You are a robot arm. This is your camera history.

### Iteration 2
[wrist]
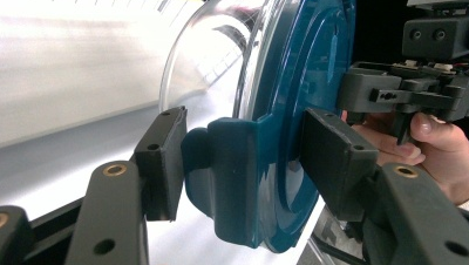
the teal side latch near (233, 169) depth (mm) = 88
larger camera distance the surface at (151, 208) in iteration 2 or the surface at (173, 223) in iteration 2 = surface at (173, 223) in iteration 2

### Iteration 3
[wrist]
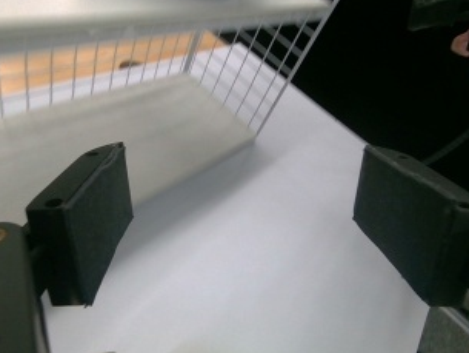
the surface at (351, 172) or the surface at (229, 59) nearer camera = surface at (351, 172)
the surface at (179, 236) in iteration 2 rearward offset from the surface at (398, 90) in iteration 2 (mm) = 111
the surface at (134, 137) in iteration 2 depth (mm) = 295
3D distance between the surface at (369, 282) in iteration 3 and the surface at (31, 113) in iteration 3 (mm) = 421
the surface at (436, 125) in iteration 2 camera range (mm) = 203
